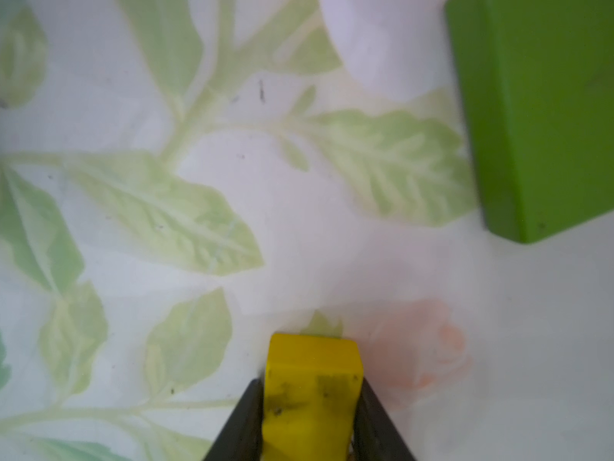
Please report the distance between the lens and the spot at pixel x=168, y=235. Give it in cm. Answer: Close to 8.5 cm.
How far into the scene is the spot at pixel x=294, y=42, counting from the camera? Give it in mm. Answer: Looks like 73 mm.
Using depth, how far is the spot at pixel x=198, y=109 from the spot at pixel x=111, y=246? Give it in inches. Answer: ~2.0 in
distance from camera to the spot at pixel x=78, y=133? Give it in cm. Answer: Depth: 7.8 cm.
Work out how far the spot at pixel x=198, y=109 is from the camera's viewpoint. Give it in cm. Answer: The spot at pixel x=198, y=109 sits about 7.6 cm away.
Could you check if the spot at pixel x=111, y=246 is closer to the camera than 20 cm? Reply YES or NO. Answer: YES
